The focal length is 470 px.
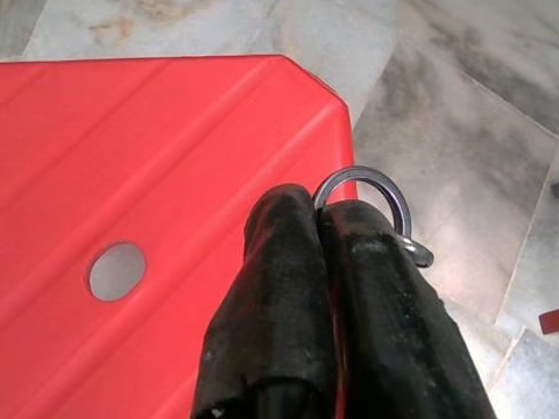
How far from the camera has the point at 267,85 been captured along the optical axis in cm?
28.3

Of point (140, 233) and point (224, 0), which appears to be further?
point (224, 0)

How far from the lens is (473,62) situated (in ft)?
2.671

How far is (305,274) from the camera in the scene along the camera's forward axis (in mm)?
63

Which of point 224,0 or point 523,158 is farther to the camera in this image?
point 224,0

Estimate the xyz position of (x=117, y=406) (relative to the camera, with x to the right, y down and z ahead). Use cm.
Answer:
(-7.9, 9.6, 22.5)

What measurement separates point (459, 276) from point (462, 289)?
0.020 meters

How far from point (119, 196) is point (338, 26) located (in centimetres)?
69.0

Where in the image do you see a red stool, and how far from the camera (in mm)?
(96, 185), 262 mm

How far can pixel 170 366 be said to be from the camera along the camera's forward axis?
231mm

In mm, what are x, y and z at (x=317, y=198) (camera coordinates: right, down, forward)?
(10, -3, 124)

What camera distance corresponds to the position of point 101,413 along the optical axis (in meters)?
0.224

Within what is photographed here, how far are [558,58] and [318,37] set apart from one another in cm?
42.5

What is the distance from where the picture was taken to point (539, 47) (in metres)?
0.824

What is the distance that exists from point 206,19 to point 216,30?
0.098 feet

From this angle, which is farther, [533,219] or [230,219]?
[533,219]

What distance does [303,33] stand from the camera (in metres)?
0.837

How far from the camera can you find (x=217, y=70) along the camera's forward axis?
28.6 centimetres
